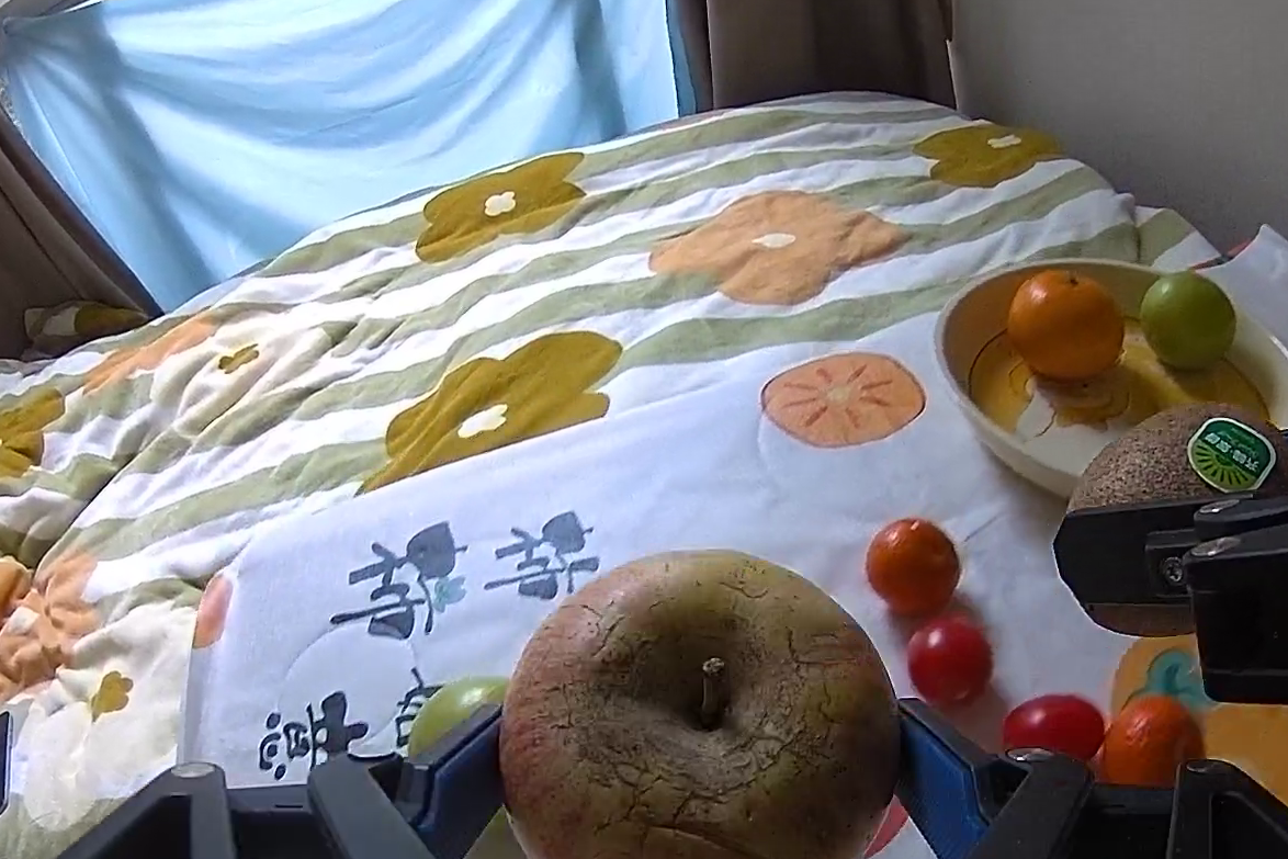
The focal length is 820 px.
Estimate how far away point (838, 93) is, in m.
1.329
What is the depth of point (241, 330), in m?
1.000
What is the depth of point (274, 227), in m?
1.392
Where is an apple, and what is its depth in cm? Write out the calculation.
Location: (700, 742)
Endpoints: (499, 748), (899, 748)
Size in the image = 899 - 499 = 400 px
Real size ~ 6.3 cm
Distance = focal length * real size / size in the image = 820 * 6.3 / 400 = 12.9 cm
